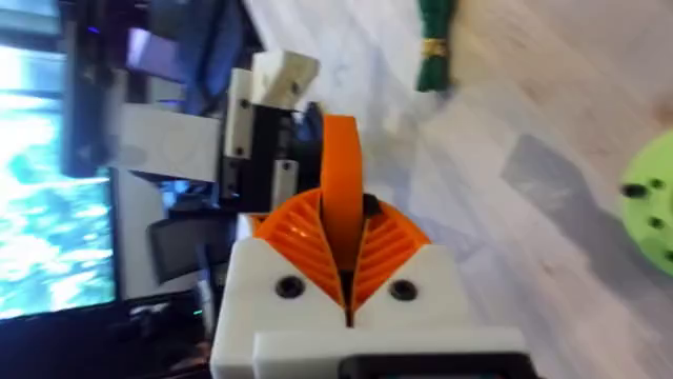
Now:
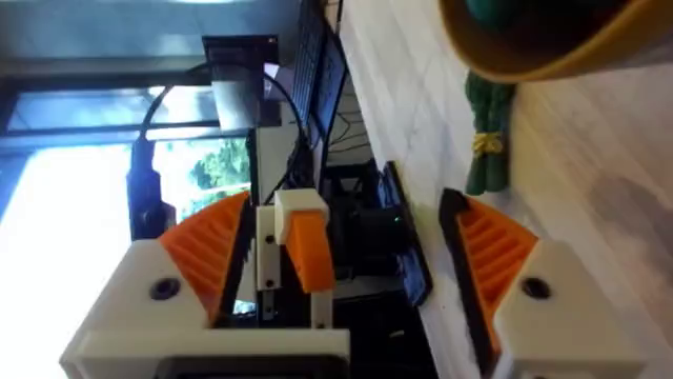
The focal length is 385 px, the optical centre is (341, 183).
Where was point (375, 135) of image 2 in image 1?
hidden
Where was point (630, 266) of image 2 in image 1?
[551, 114]
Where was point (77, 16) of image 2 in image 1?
out of view
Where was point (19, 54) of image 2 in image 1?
out of view
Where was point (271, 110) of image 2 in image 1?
[136, 84]
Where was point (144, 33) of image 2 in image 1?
out of view
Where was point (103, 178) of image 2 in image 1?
out of view
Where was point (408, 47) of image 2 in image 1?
out of view
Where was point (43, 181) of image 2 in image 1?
out of view
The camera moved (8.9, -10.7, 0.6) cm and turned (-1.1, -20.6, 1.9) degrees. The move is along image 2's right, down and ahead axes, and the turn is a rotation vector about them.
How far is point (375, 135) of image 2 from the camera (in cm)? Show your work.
Match in image 1: hidden, so can't triangulate
Depth ≈ 64.8 cm
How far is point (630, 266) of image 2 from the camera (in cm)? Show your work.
Match in image 1: (551, 114)
Lens distortion: small
Corrected for the turn = (551, 114) rotated by (1.1, 20.6, -1.9) degrees = (785, 69)
Parallax in y = 69 - 266 = -197 px
Pixels from centre = 69 - 183 = -114 px
Depth = (focal length × move down - pixels from centre × move ahead) / parallax = (385 × (-10.7) - (-114) × 0.6) / (-197) = (-4119.5 - (-68.4)) / (-197) = -4051.1 / (-197) = 20.6 cm
